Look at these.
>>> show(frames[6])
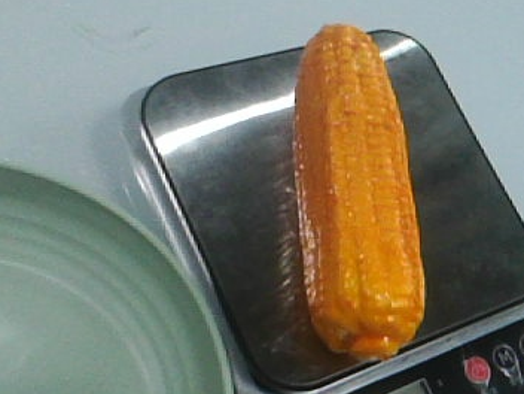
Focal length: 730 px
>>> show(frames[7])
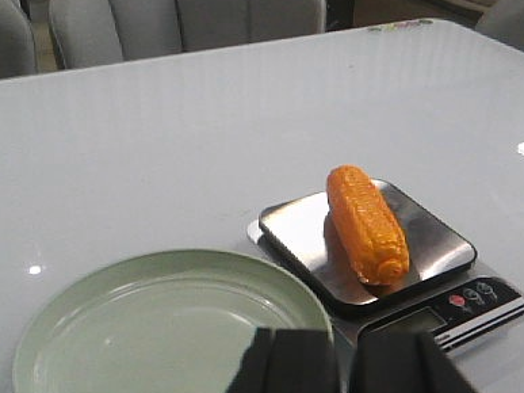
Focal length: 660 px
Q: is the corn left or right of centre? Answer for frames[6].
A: right
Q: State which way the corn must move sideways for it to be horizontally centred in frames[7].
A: left
